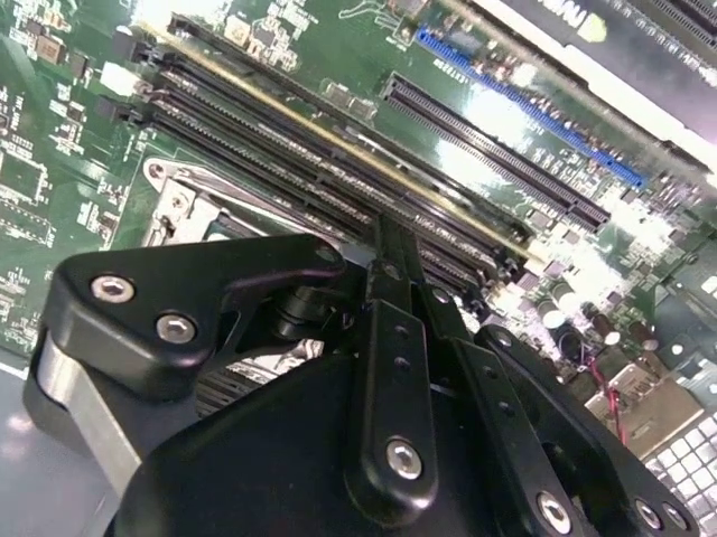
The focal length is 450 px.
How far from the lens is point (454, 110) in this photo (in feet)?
0.492

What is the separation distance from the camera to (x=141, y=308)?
7.2 centimetres

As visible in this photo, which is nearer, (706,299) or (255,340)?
(255,340)

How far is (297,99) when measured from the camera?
15.0 centimetres

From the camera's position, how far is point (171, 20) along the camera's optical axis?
129mm

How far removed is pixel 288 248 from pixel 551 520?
7.7 centimetres

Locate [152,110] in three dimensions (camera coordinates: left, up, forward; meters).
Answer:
(0.069, 0.053, 0.149)

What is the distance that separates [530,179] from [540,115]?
21 mm

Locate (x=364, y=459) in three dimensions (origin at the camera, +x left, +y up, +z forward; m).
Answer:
(-0.001, -0.028, 0.063)

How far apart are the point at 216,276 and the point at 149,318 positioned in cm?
1.9

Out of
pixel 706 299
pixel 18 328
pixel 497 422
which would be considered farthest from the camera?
pixel 18 328

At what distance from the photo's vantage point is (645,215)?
0.537 feet

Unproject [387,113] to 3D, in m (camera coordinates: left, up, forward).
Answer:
(-0.010, 0.052, 0.151)

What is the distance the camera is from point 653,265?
0.173 metres

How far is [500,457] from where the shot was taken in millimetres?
74

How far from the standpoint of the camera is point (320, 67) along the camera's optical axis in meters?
0.146

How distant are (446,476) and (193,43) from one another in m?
0.142

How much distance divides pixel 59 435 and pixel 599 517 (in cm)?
10.3

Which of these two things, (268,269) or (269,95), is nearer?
(268,269)

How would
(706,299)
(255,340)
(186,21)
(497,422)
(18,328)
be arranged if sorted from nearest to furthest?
(497,422) → (255,340) → (186,21) → (706,299) → (18,328)

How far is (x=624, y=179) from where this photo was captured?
158 mm

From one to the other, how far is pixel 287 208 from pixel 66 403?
4.13 inches

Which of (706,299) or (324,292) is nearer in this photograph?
(324,292)
